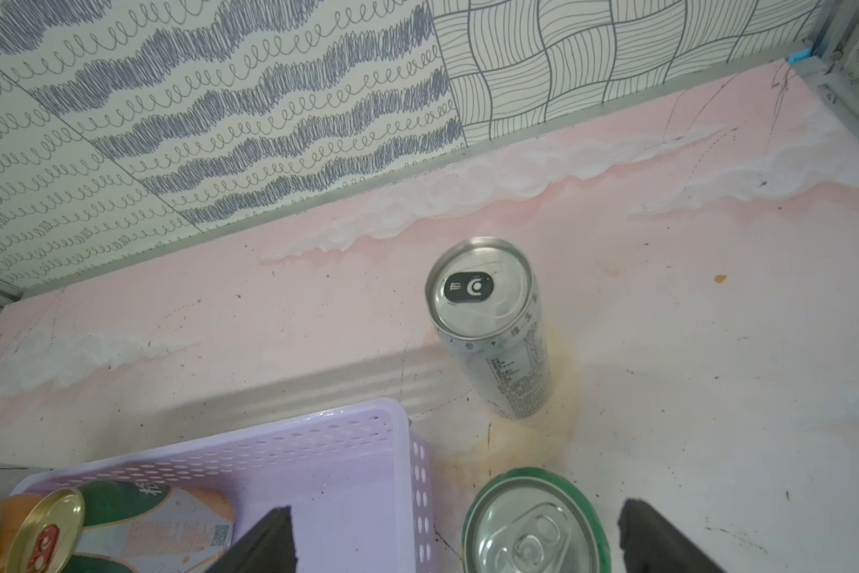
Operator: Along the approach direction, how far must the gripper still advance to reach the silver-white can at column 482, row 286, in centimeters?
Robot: 10.2cm
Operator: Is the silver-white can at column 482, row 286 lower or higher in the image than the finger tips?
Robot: higher
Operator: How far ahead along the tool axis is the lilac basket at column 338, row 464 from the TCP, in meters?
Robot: 0.161m
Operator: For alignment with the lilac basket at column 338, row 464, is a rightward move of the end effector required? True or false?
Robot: false
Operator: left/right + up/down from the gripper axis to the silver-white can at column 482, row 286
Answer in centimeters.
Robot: 1.2cm to the right / 2.1cm up
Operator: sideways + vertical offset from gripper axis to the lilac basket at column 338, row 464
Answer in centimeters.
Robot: 10.1cm to the left / 15.5cm down
